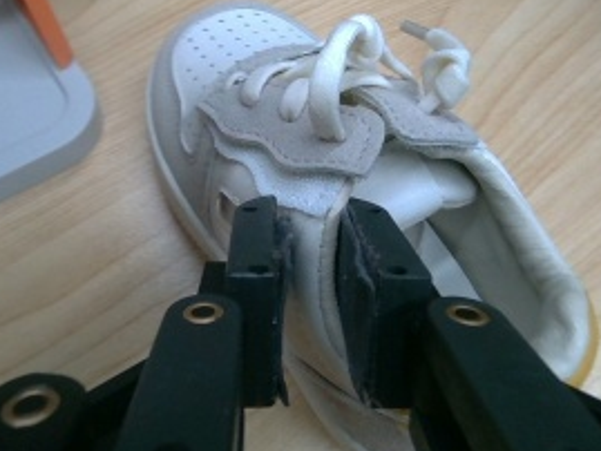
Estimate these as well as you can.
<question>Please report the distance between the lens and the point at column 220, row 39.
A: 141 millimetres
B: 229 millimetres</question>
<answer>A</answer>
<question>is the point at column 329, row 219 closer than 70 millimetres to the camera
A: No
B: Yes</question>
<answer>A</answer>
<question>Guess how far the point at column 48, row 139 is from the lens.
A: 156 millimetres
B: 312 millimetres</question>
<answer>A</answer>
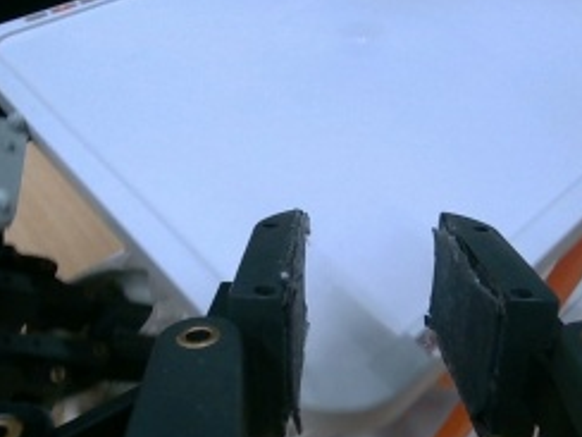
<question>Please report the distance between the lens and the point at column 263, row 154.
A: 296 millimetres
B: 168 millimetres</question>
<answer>B</answer>
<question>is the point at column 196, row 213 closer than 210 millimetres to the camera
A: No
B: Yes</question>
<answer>B</answer>
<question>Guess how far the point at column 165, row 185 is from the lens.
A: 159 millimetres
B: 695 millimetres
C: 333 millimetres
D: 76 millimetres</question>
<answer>A</answer>
